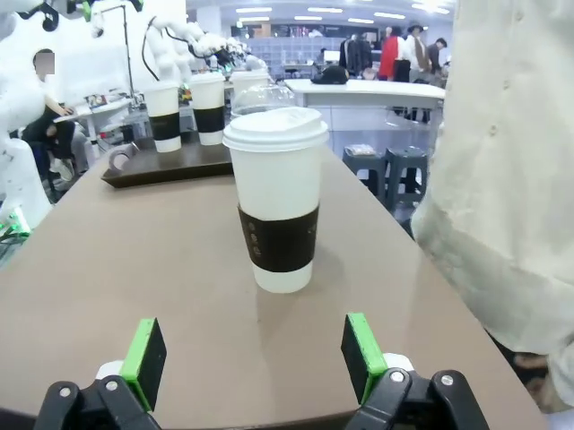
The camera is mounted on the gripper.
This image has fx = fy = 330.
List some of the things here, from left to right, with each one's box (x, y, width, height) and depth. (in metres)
white table: [54, 99, 77, 45], 2.060 m
brown serving tray: [101, 133, 132, 55], 0.677 m
white paper coffee cup: [144, 82, 37, 70], 0.669 m
white paper coffee cup: [189, 73, 36, 72], 0.658 m
white paper coffee cup: [223, 107, 105, 186], 0.240 m
white paper coffee cup: [230, 69, 40, 30], 0.679 m
clear plastic dome lid: [231, 83, 65, 35], 0.385 m
white table: [283, 63, 34, 10], 5.657 m
white table: [285, 80, 161, 29], 1.801 m
black cap: [311, 65, 38, 19], 1.897 m
computer monitor: [324, 50, 16, 13], 5.638 m
gray plastic stool: [343, 148, 43, 56], 2.127 m
red jacket: [379, 36, 19, 44], 4.733 m
gray plastic stool: [384, 147, 44, 67], 2.152 m

